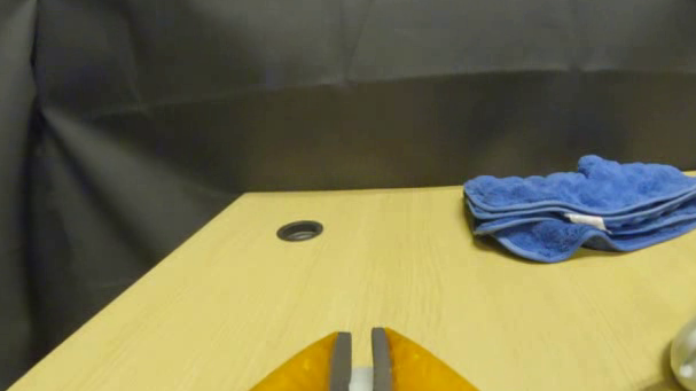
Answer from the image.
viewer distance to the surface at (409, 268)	35.2 cm
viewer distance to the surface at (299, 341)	25.4 cm
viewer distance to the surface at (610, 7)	37.4 cm
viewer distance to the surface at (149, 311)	28.2 cm
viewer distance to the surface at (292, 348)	24.6 cm
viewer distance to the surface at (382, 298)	30.7 cm
